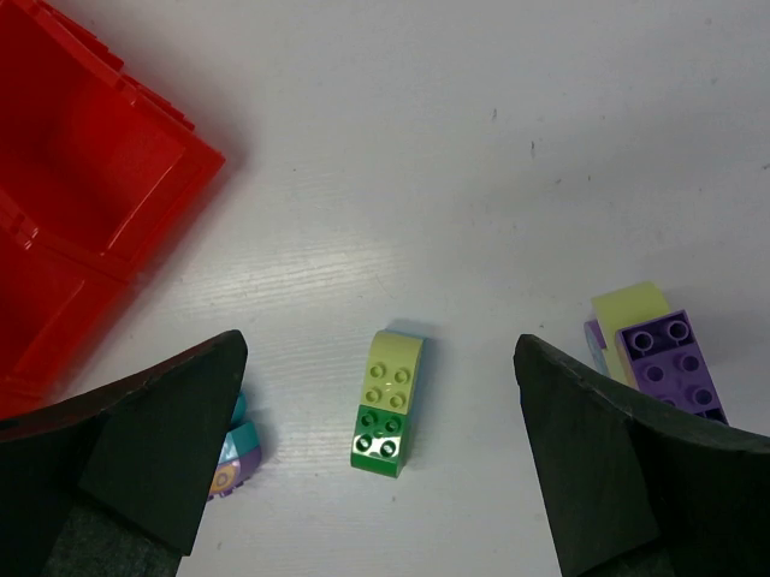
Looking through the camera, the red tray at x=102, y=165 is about 385mm away.
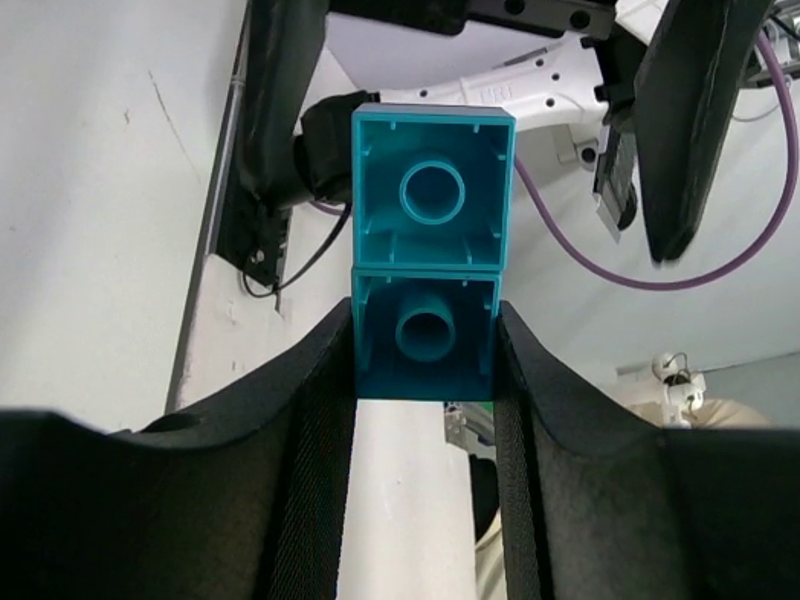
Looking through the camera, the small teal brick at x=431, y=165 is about 118mm away.
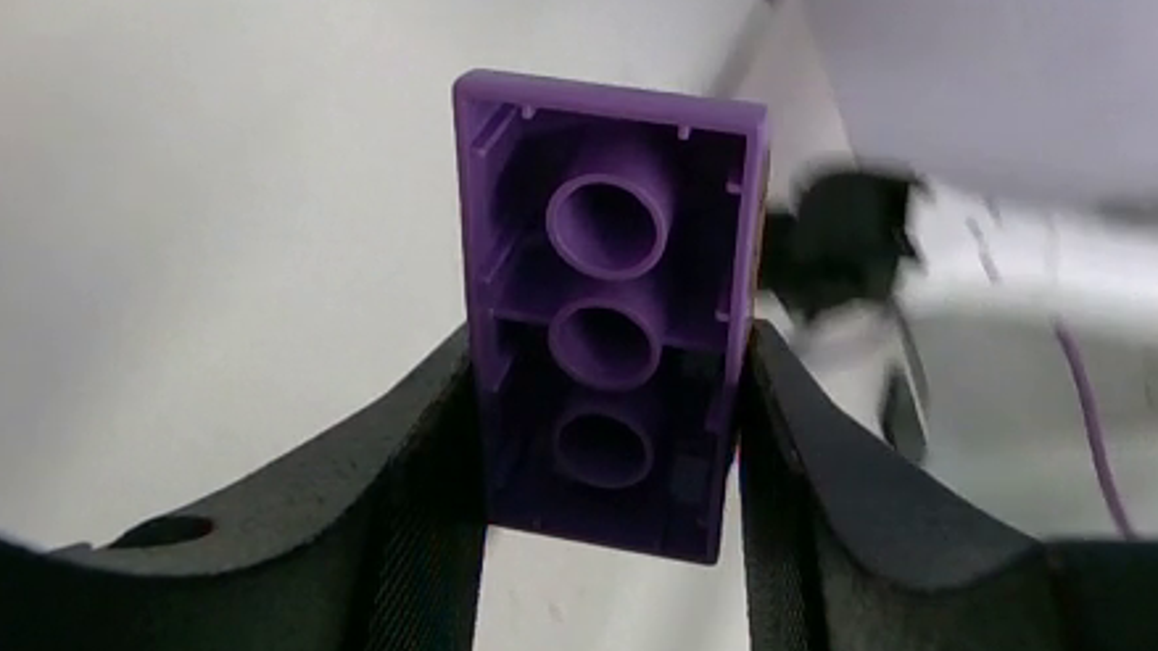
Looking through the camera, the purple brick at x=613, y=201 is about 119mm away.
